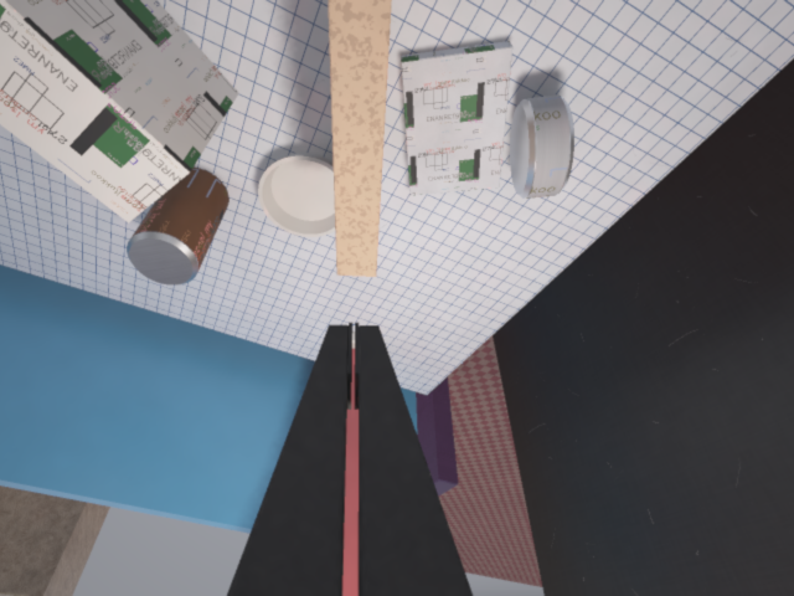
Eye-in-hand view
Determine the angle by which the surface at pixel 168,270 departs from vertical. 90°
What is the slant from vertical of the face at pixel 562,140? 55°
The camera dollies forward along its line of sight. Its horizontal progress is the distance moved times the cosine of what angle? 44°
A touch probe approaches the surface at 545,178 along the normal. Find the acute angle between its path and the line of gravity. 6°
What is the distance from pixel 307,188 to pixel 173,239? 16 cm
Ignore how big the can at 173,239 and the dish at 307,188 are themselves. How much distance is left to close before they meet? 4 cm
